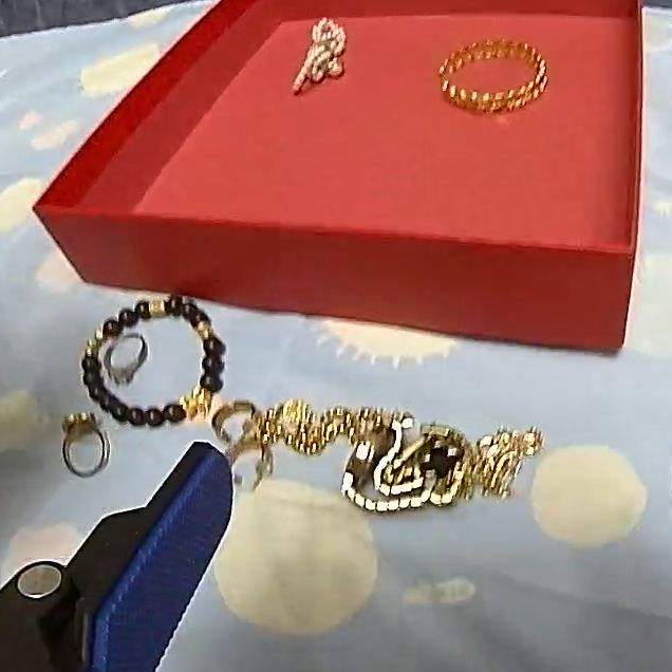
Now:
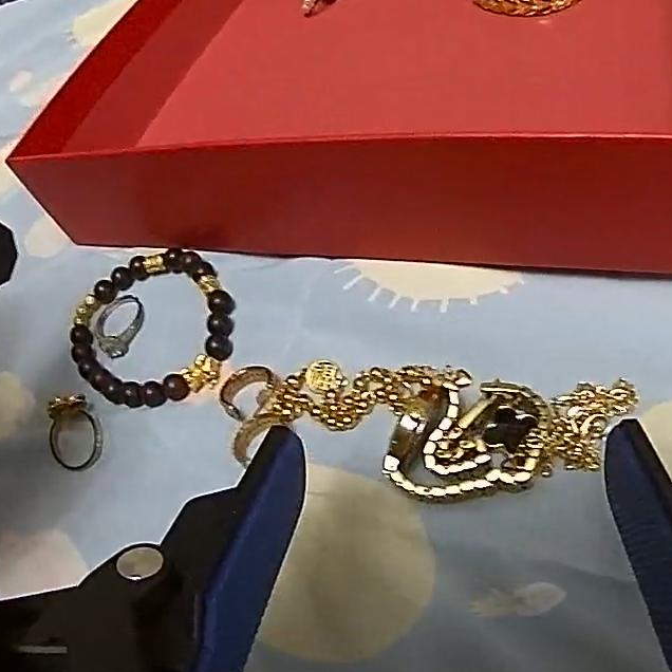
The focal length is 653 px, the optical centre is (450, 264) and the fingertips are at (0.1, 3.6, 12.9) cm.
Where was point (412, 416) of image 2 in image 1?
[365, 447]
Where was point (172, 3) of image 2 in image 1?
[177, 74]
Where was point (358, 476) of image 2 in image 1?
[320, 491]
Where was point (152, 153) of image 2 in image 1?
[155, 219]
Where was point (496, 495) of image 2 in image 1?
[426, 511]
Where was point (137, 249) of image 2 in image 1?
[142, 294]
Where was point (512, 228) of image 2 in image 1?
[454, 305]
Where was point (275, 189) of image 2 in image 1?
[261, 258]
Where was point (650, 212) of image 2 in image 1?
[563, 301]
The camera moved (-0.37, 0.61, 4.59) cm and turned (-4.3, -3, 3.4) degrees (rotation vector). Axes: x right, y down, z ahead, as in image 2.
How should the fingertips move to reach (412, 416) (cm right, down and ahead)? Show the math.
Same point in image 1: (365, 447)
Lens distortion: too large to triangulate
Depth by eye ≈ 16.2 cm
Right of the camera = (x - centre x) * depth / focal length = (412 - 450) * 16.2 / 653 = -0.9 cm
Down from the camera = (y - centre y) * depth / focal length = (416 - 264) * 16.2 / 653 = 3.8 cm
From the fingertips = (right, down, depth) - fingertips = (-0.9, 3.8, 16.2) - (0.1, 3.6, 12.9) = (-1.0, 0.2, 3.3) cm
Is that point where the fingertips would close? no
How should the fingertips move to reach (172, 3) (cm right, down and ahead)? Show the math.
Same point in image 1: (177, 74)
Lens distortion: too large to triangulate
Depth by eye ≈ 27.5 cm
Right of the camera ≈ -13.3 cm
Down from the camera ≈ -12.5 cm
From the fingertips = (right, down, depth) - fingertips = (-13.3, -12.5, 27.5) - (0.1, 3.6, 12.9) = (-13.4, -16.1, 14.6) cm
Is that point where the fingertips would close? no
